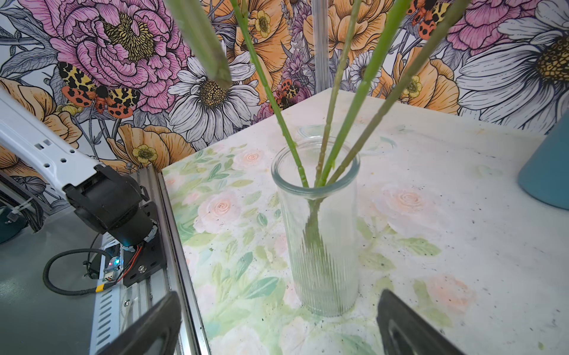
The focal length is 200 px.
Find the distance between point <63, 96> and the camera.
around 48.0 centimeters
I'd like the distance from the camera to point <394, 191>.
around 37.5 centimeters
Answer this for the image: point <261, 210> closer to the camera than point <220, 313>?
no
